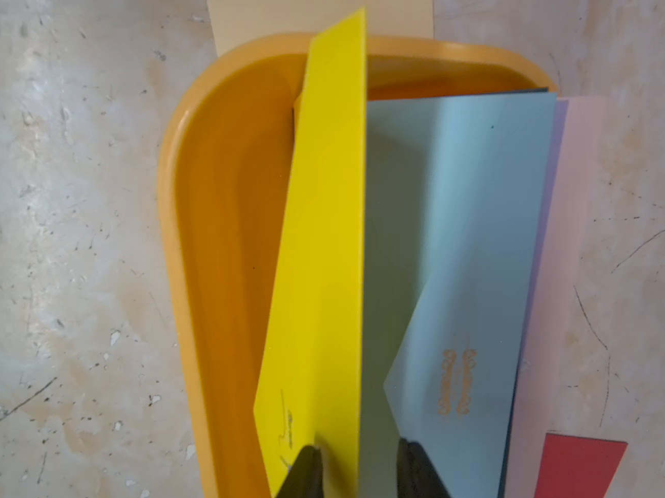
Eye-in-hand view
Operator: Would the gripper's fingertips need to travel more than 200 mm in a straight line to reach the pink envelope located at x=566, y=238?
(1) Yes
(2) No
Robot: (2)
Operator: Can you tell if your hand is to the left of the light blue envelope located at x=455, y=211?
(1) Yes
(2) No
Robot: (1)
